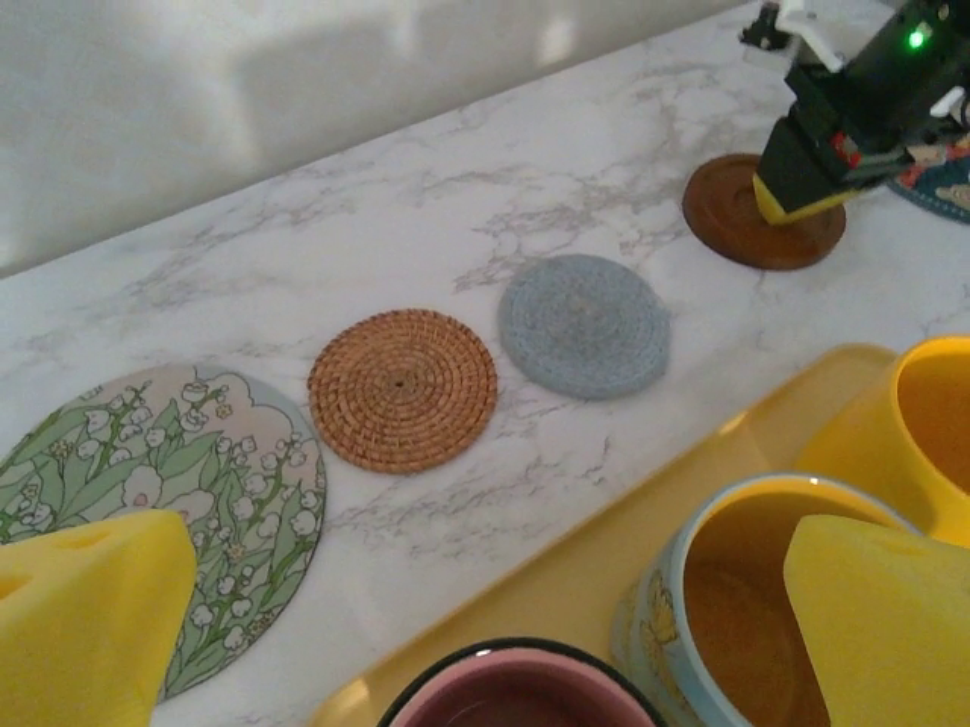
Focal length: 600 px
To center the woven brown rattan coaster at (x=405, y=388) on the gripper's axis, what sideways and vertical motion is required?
4.9 cm left, 10.8 cm down
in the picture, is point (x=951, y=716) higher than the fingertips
no
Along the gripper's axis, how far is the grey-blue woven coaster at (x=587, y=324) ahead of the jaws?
roughly 25.9 cm
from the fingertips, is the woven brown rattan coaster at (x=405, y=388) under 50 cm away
yes
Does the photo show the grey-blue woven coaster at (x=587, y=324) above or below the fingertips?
above
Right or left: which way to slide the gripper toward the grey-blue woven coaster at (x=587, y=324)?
right
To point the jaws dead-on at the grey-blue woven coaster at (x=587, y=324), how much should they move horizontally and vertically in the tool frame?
5.8 cm right, 8.7 cm down
